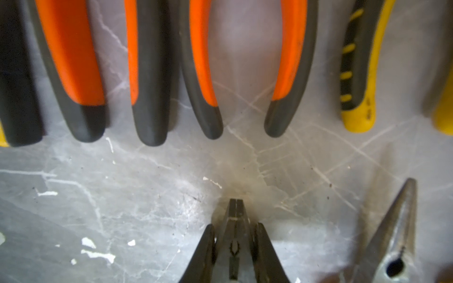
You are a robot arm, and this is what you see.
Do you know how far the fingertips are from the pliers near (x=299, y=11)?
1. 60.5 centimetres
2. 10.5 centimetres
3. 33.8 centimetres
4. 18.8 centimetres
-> 2
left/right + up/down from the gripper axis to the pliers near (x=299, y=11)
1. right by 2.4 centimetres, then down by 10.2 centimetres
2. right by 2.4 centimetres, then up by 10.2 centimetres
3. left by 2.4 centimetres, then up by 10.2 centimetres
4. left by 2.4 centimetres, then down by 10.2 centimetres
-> 2
